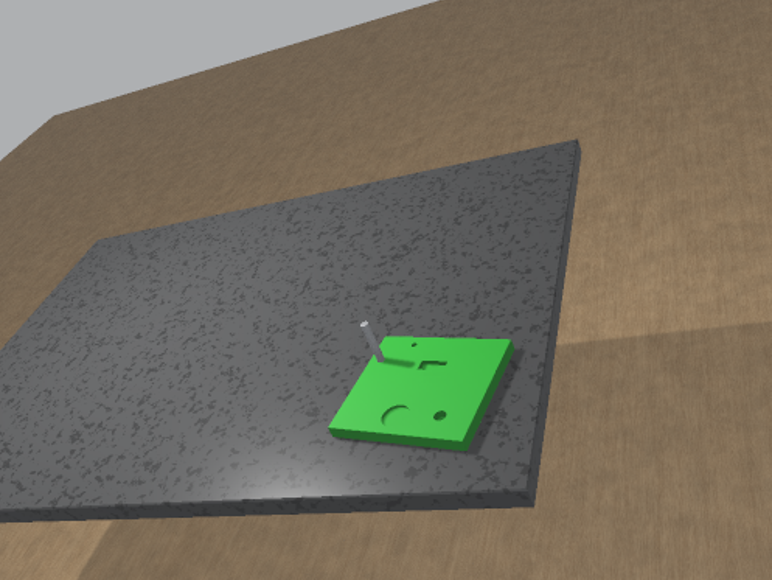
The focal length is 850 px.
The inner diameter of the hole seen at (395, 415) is 1.5 in.
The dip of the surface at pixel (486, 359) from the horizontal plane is 0°.
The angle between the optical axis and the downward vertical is 59°.
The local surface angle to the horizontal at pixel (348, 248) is 0°.
